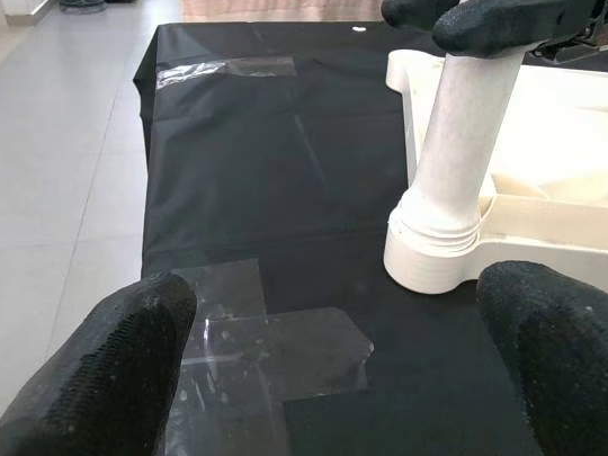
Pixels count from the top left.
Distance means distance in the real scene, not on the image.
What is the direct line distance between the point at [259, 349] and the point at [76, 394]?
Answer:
They're about 21.5 centimeters apart.
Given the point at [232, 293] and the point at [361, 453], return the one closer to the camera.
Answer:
The closer one is the point at [361, 453].
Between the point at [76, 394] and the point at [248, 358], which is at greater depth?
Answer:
Farther: the point at [248, 358]
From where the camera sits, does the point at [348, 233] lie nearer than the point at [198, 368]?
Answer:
No.
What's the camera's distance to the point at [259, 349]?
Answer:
I'd estimate 27.1 centimeters.
